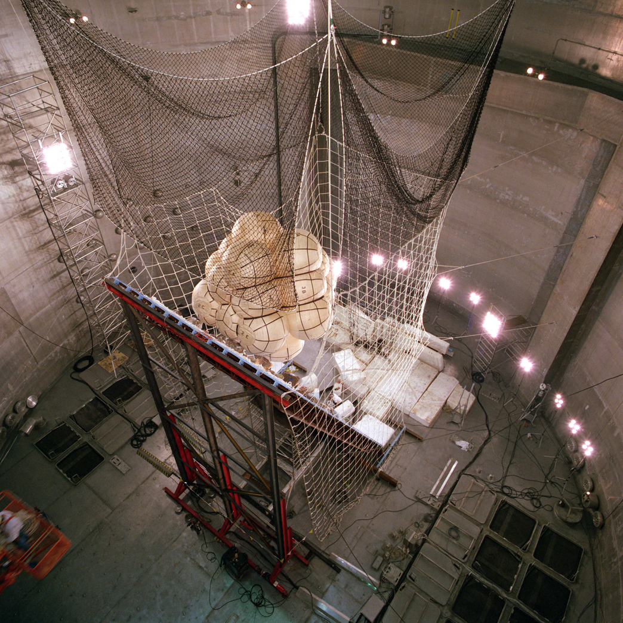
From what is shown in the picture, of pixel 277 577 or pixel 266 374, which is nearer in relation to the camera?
pixel 266 374

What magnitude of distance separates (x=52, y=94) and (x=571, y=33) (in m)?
6.02

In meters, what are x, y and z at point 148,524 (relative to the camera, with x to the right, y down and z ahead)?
(-1.88, 2.46, 5.16)

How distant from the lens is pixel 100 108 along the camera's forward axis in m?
4.64

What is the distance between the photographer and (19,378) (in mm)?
6031

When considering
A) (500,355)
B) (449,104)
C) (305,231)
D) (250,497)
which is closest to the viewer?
(305,231)

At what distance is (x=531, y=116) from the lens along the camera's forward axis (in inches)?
209

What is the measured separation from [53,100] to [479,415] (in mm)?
6935

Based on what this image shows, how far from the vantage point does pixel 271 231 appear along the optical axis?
3756mm

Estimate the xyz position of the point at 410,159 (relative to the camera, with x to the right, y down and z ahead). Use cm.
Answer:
(123, -189, 556)

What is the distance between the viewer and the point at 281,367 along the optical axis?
18.3 ft

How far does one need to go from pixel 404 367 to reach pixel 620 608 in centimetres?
301

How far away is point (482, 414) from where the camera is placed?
6.39 metres

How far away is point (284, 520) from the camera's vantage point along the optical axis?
4.20 meters

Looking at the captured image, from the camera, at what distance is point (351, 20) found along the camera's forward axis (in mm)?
6227

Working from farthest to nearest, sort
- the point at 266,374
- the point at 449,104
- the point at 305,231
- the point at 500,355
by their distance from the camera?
the point at 500,355
the point at 449,104
the point at 305,231
the point at 266,374

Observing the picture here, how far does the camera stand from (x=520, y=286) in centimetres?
645

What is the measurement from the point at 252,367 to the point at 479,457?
4.20m

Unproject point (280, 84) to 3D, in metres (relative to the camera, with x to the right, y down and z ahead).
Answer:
(-0.43, -3.20, 6.31)

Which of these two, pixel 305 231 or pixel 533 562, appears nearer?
pixel 305 231

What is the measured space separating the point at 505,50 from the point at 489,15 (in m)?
0.54

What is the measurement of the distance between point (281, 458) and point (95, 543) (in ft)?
7.44

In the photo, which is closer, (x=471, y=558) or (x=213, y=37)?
(x=471, y=558)
